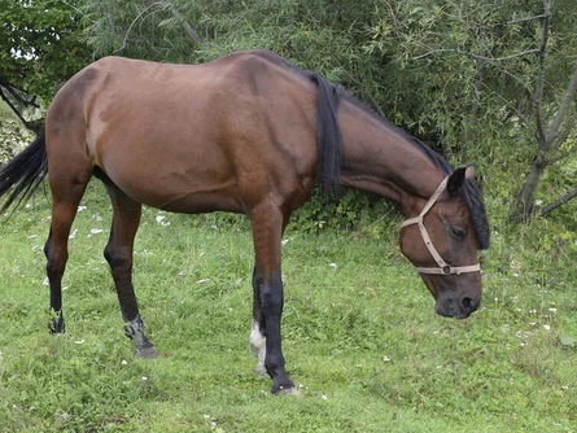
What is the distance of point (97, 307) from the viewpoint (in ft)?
21.9

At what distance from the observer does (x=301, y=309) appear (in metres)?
6.61

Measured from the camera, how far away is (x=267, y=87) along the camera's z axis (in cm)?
509

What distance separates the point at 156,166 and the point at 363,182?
1391 millimetres

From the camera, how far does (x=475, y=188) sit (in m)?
4.96

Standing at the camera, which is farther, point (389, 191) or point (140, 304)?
point (140, 304)

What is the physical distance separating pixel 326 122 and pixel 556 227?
455 cm

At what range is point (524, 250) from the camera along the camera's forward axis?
808 cm

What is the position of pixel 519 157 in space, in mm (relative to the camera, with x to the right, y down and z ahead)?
(2456, -628, 8550)

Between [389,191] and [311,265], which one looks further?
[311,265]

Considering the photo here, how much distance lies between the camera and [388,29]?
7.45 meters

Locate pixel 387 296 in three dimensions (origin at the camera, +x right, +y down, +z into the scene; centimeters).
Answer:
(89, 72, 720)

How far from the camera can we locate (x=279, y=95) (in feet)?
16.6

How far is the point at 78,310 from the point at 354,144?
2.94 meters

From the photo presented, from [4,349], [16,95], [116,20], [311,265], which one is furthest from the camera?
[16,95]

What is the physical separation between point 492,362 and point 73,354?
2879mm

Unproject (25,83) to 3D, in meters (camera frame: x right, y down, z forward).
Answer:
(-4.57, -2.31, 13.70)

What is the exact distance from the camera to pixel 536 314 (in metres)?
6.75

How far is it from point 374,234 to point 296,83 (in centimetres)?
396

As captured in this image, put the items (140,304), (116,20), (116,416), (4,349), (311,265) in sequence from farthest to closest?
1. (116,20)
2. (311,265)
3. (140,304)
4. (4,349)
5. (116,416)

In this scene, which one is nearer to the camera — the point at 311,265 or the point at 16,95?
the point at 311,265

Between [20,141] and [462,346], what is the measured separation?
10.6 m

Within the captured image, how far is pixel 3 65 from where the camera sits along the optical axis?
42.2 feet
